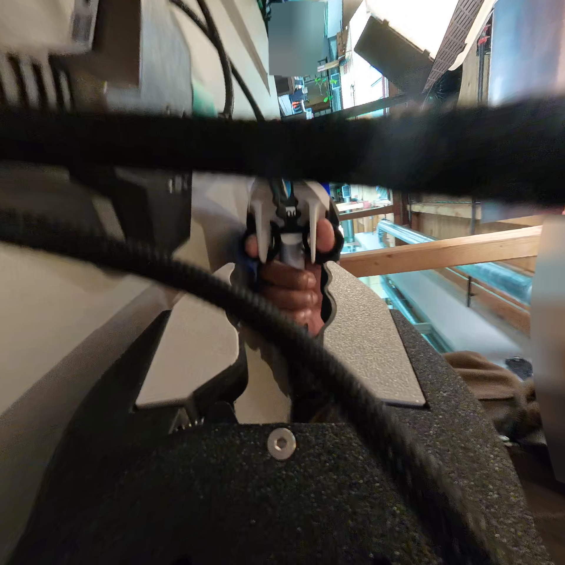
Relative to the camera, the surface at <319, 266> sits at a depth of 0.242 metres.
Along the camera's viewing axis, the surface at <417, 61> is 0.526 metres out.
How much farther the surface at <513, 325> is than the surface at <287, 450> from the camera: 2.679 metres.
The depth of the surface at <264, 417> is 0.253 metres.
